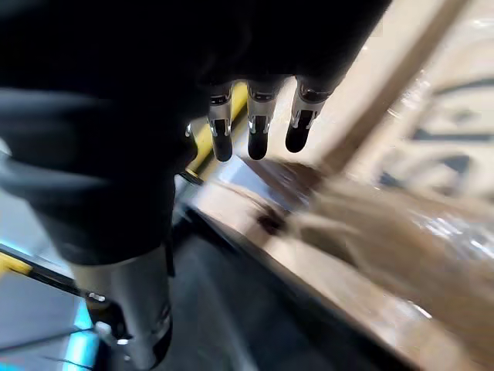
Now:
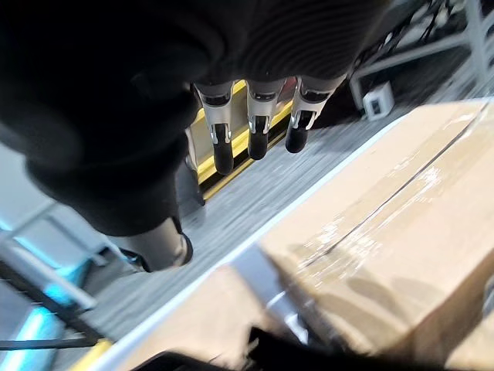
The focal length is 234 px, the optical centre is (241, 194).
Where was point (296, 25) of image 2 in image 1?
on the gripper
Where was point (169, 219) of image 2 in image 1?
on the gripper
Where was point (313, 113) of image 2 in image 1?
on the gripper
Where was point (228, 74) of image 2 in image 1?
on the gripper
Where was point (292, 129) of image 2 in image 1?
on the gripper
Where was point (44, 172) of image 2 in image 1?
on the gripper
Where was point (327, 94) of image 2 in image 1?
on the gripper
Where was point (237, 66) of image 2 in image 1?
on the gripper
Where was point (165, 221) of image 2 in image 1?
on the gripper
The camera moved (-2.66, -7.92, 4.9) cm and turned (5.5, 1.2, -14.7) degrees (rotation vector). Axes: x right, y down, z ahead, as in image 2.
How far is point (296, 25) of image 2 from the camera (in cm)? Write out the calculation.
Match in image 1: it moves with the camera, so can't triangulate
Estimated depth ≈ 6.3 cm
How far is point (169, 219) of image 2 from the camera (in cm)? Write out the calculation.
Match in image 1: it moves with the camera, so can't triangulate
Estimated depth ≈ 9.1 cm
